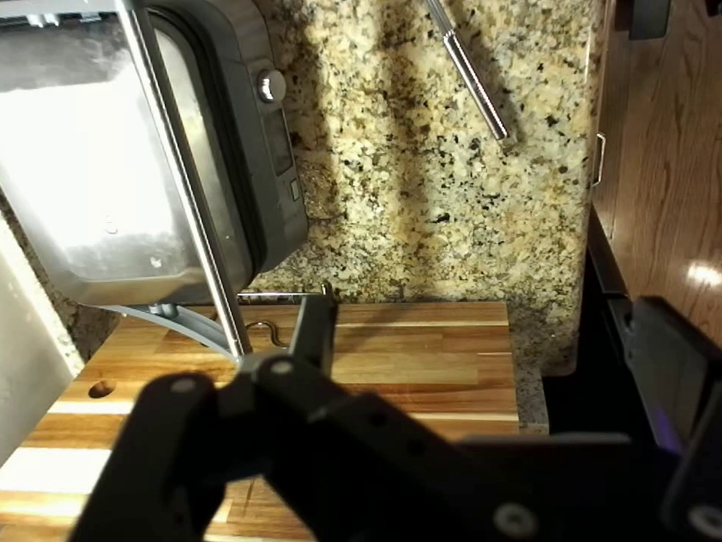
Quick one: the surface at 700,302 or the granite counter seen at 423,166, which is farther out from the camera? I'd go with the surface at 700,302.
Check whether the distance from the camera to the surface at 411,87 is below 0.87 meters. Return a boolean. True
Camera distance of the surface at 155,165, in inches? It's roughly 19.3 inches from the lens.
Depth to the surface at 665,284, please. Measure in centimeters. The camera is 179.6 centimeters from the surface at 665,284.
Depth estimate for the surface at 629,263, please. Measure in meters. Looks like 1.769 meters.
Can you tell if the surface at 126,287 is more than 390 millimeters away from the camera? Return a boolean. True
